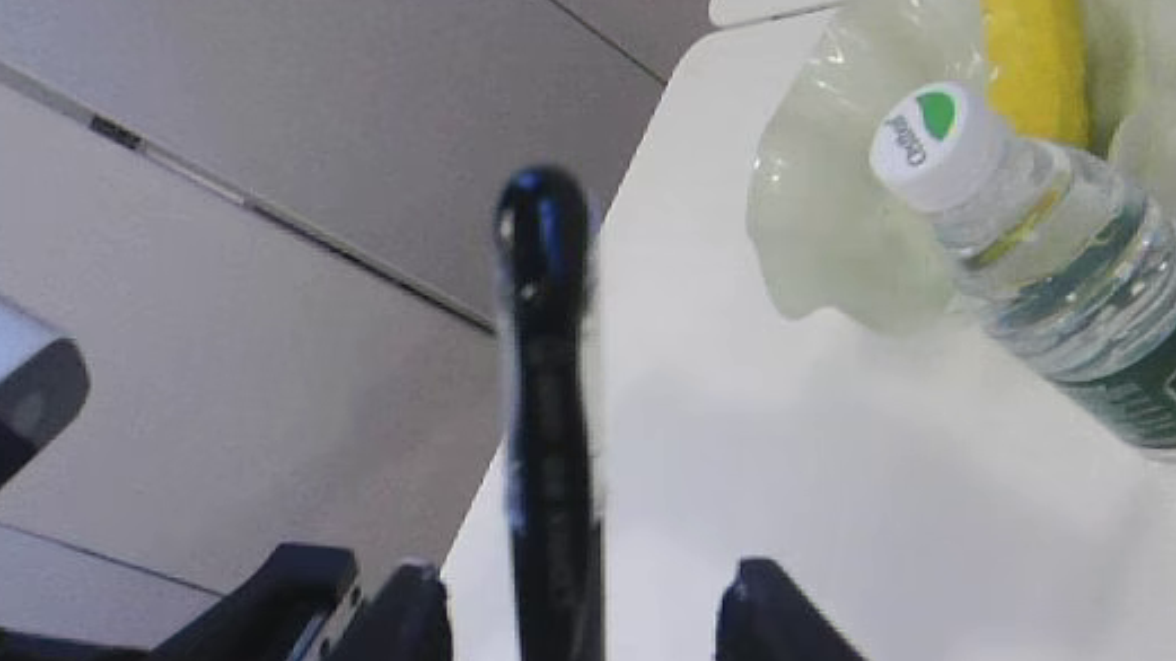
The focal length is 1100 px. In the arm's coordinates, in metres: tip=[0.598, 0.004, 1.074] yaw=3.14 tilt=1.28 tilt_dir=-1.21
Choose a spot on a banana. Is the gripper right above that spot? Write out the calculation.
Banana: at (1034, 1)
Where the gripper would land: (575, 593)
Gap right in the picture ≈ 0.010 m
Gap up in the picture ≈ 0.363 m
Picture right, in the arm's axes = (cos(yaw), sin(yaw)) = (cos(3.14), sin(3.14)) = (-1.000, 0.002)
Picture up, in the arm's axes = (-sin(yaw), cos(yaw)) = (-0.002, -1.000)
Move = gap right × picture right + gap up × picture up = 0.010 × (-1.000, 0.002) + 0.363 × (-0.002, -1.000) = (-0.011, -0.363) m
Target = tip + move = (0.598, 0.004) + (-0.011, -0.363) = (0.587, -0.359) m
Length of the move = √((-0.011)² + (-0.363)²) = 0.363 m
Lined up (within 0.02 m)? 0.363 ≥ 0.02, so no
